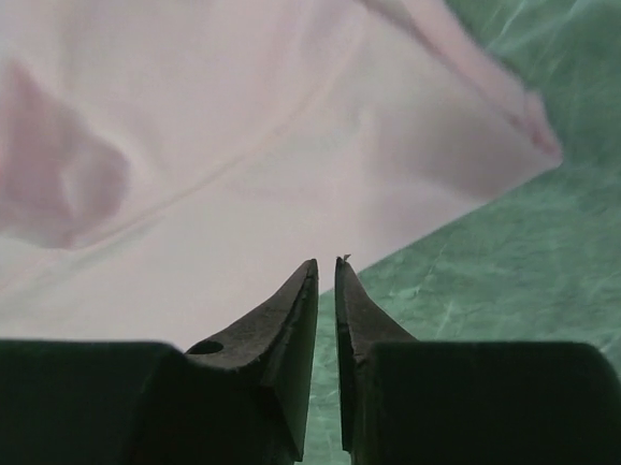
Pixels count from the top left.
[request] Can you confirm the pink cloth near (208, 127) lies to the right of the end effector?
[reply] nope
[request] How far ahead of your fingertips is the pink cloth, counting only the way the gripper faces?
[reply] 0.077 m
